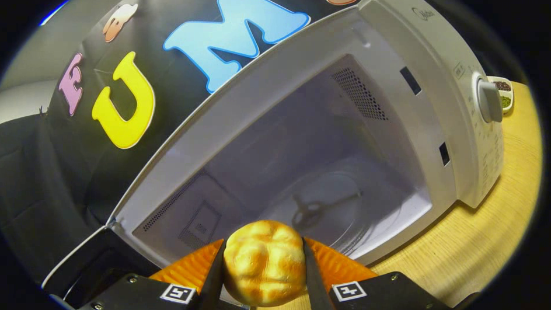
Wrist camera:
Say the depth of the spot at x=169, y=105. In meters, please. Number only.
0.461

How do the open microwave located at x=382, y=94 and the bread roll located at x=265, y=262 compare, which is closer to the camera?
bread roll

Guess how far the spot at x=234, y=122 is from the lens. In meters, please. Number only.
0.120

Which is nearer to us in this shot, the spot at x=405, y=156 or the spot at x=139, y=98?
spot at x=405, y=156

